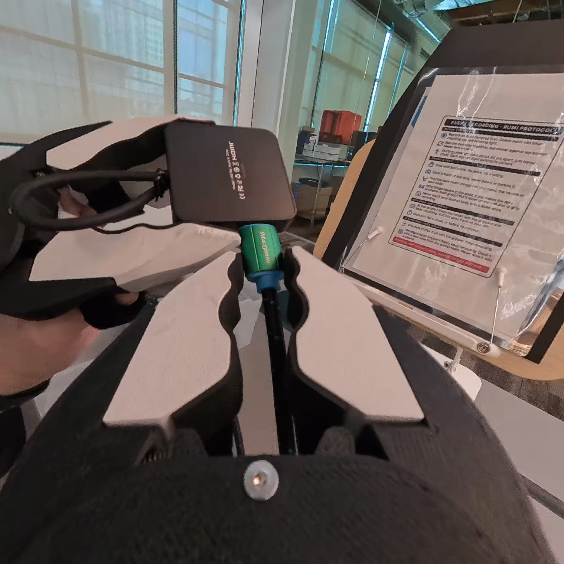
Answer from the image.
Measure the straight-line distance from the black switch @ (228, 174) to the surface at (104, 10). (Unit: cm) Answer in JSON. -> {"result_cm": 309.9}
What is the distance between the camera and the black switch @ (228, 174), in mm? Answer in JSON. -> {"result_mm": 144}
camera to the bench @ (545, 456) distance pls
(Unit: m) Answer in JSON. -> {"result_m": 0.408}
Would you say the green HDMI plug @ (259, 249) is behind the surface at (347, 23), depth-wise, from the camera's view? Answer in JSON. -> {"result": false}
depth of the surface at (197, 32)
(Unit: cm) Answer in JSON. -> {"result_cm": 265.4}
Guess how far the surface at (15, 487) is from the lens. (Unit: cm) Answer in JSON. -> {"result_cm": 5.1}
